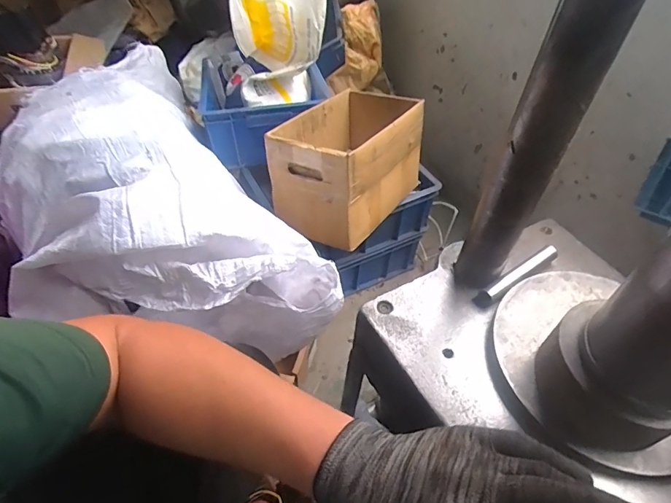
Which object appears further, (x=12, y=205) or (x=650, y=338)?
(x=12, y=205)

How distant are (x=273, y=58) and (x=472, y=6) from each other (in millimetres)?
595

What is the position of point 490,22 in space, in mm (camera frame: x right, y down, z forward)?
(414, -613, 1169)

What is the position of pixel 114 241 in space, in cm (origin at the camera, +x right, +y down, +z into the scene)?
(-28.2, -1.3, 55.7)

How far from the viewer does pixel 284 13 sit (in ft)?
3.113

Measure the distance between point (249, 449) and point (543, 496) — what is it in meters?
0.214

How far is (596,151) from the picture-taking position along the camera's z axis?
3.363 ft

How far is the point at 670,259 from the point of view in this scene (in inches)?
13.73

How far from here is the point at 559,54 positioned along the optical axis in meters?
0.395

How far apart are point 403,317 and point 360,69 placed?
0.885 metres

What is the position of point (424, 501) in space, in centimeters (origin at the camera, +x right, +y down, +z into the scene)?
(5.0, 14.2, 24.9)

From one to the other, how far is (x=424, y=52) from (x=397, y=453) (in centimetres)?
133.5

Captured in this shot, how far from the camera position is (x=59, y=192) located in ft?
2.289

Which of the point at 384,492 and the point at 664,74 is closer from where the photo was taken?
the point at 384,492

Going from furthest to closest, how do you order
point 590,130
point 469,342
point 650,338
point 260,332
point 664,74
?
point 590,130 > point 664,74 > point 260,332 > point 469,342 > point 650,338

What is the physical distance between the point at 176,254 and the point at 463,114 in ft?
3.355

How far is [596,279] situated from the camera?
625 millimetres

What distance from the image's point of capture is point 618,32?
0.369m

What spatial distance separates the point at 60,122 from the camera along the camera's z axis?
0.787 meters

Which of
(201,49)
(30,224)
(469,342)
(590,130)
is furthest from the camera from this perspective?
(201,49)

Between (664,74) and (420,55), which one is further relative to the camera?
(420,55)

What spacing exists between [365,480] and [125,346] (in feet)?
0.714

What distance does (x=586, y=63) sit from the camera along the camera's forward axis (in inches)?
15.26
